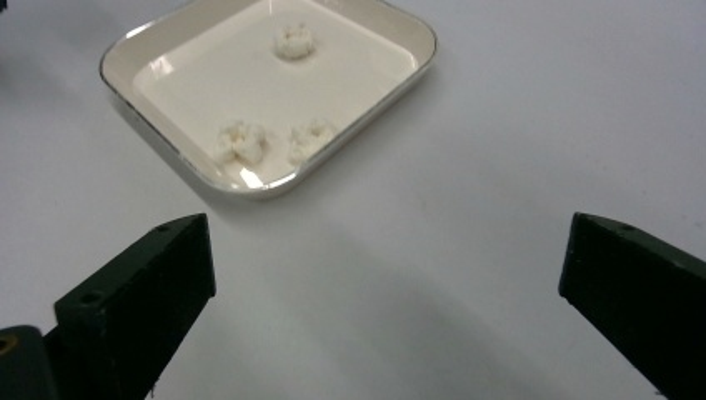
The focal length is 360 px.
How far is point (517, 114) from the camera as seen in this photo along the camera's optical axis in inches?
7.61

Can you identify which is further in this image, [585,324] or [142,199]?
[142,199]

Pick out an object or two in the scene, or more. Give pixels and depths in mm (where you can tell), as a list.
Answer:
- tray [154, 122]
- lumps [240, 140]: 176 mm

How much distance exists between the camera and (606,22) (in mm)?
232

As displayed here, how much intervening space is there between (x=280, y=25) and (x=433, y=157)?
0.142m

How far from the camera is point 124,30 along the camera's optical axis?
24.7 cm

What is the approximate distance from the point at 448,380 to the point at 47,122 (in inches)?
9.61

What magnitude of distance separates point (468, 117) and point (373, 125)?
0.051 m

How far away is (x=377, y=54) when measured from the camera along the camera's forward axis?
0.218 meters

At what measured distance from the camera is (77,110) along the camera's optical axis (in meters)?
0.207

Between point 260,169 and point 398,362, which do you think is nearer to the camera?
point 398,362

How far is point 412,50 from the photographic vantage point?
21.4 cm

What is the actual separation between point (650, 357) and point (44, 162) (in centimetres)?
25.3

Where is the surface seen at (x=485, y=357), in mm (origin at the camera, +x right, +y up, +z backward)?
(48, -57, -130)

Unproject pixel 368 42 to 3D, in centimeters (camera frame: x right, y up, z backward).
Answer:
(1.0, 9.8, -22.5)

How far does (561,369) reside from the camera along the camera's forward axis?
0.419ft

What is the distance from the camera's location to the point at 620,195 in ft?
0.540

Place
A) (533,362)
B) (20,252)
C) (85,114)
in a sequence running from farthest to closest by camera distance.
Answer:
(85,114), (20,252), (533,362)
